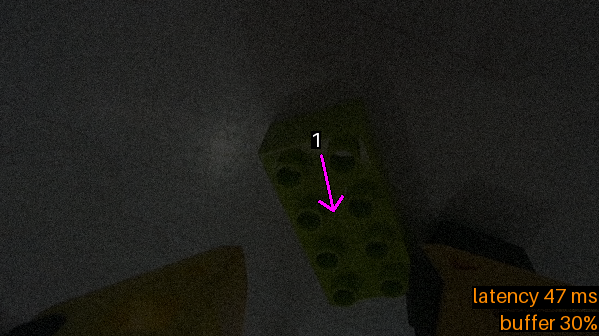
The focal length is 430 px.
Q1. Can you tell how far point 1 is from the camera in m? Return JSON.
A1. {"value_m": 0.129}

